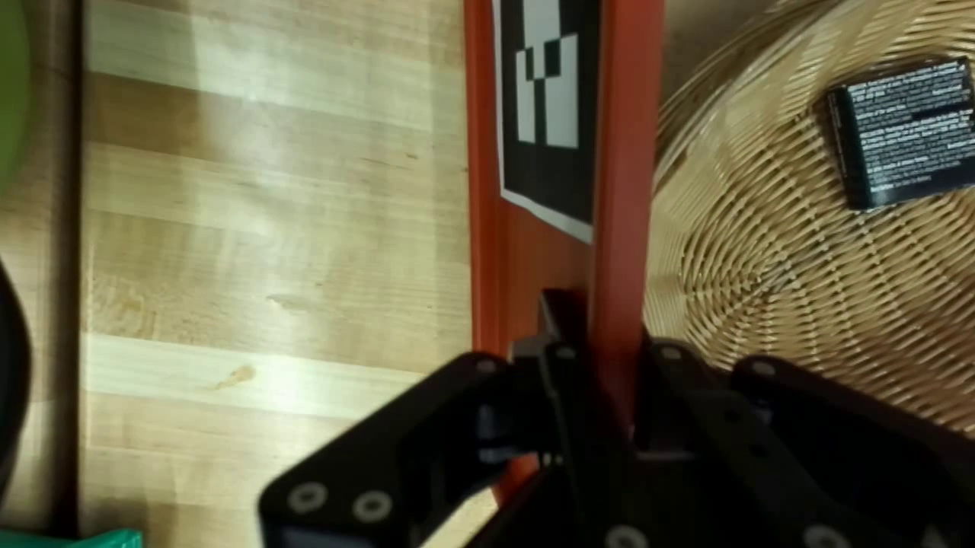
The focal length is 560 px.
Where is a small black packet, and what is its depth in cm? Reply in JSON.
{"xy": [906, 129], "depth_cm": 20.3}
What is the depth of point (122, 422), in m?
0.244
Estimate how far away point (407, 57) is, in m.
0.218
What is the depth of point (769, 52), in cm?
16.1
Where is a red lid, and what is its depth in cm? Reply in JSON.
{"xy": [621, 191], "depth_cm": 11.0}
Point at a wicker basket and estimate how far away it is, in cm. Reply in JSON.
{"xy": [762, 282], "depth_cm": 23.1}
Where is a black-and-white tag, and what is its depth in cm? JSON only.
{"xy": [552, 69], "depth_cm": 13.7}
